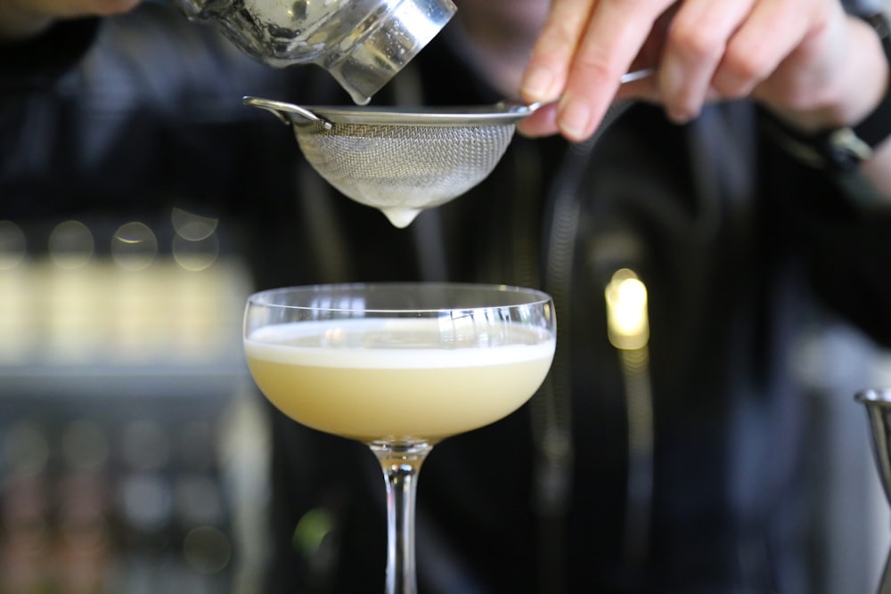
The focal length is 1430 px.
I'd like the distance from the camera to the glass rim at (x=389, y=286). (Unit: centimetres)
~47 cm.
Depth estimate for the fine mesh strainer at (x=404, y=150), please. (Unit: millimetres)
~445 mm.
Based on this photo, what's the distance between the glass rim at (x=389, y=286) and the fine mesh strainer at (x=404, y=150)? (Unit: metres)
~0.05 m.
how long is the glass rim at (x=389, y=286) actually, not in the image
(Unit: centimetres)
~9 cm.
